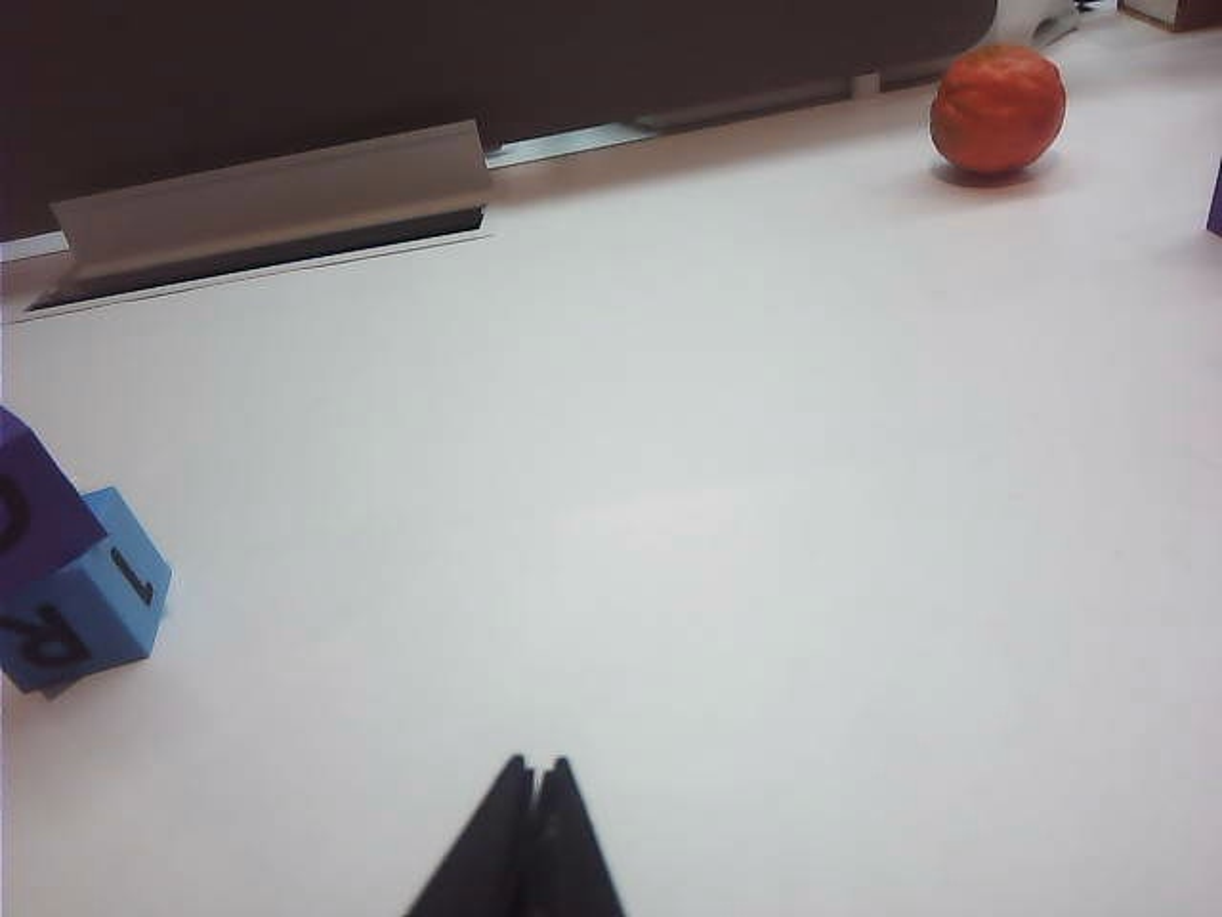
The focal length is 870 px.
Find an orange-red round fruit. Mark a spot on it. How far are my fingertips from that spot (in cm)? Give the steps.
Where the fingertips would meet: pixel (540, 794), depth ≈ 9.6 cm
Orange-red round fruit: pixel (999, 106), depth ≈ 51.6 cm
Forward = object depth - fingertip depth = 51.6 - 9.6 = 42.0 cm
Right of the fingertips ≈ 23.2 cm
Down from the fingertips ≈ -24.4 cm
Distance = √(forward² + right² + down²) = √(42.0² + 23.2² + (-24.4)²) = 53.8 cm
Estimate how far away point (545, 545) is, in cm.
35.5
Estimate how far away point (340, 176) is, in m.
0.717
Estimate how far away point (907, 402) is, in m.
0.389
